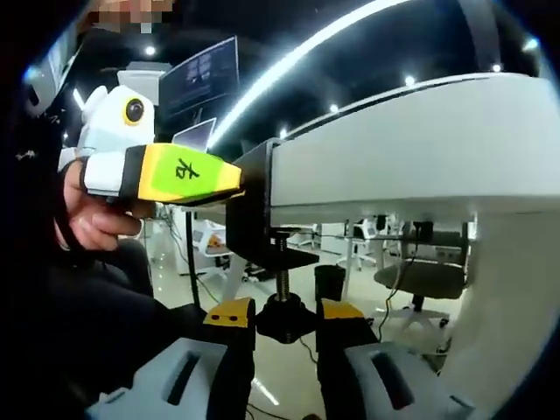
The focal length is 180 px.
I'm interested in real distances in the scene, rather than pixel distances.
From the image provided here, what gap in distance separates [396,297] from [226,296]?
1.437 metres

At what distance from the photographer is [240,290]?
1600 millimetres

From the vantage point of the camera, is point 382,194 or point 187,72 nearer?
point 382,194

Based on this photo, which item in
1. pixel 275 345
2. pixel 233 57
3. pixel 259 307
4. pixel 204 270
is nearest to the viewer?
pixel 233 57

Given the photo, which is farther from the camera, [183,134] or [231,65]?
[183,134]

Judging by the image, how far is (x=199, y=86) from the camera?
2.411 feet

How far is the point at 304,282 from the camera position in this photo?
6.205ft

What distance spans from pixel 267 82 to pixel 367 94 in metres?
1.923

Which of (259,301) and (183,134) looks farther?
(259,301)

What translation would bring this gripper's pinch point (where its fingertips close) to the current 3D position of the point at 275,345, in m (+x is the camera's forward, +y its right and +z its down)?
(0.700, -0.088, 0.708)

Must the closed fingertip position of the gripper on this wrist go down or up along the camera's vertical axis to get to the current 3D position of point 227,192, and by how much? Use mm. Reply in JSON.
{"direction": "up", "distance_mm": 63}

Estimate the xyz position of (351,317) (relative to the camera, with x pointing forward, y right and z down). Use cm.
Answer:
(7.7, 3.1, 5.4)

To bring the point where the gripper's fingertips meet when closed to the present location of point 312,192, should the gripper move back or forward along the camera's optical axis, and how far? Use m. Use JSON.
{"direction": "back", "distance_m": 0.073}

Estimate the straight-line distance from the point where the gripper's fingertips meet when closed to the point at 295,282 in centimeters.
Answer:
190.6

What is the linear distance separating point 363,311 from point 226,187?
4.861 ft

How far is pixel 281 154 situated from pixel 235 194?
0.101ft

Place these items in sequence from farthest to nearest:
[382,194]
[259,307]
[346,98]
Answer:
1. [346,98]
2. [259,307]
3. [382,194]

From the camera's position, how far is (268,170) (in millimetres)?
71

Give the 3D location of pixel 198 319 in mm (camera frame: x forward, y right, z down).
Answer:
(826, -521, 635)

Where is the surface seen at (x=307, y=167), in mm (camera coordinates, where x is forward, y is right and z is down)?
(57, 6, -13)

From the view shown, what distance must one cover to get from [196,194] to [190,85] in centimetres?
108.5

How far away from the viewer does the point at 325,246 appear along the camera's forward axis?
3564mm

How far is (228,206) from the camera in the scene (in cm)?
10.1

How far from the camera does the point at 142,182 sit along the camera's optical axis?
0.205 ft

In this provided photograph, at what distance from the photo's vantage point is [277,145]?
2.77 inches

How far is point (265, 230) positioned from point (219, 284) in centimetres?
187.4

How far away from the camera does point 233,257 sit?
2.299 ft
